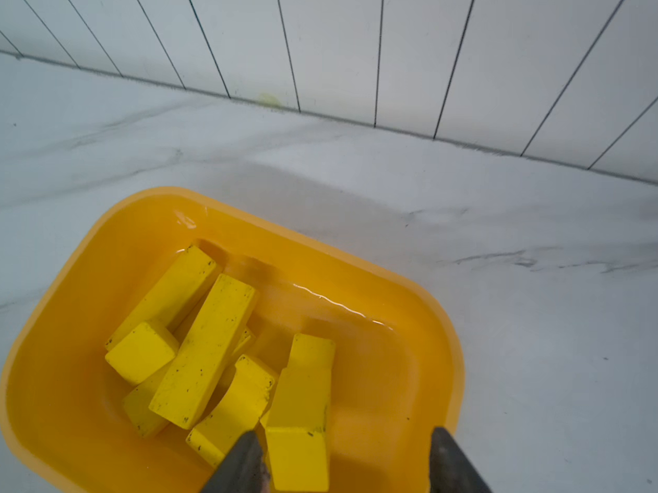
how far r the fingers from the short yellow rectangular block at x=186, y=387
6.5 inches
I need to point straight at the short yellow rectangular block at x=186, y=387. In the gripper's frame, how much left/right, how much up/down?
3.9 inches to the left; 3.3 inches down
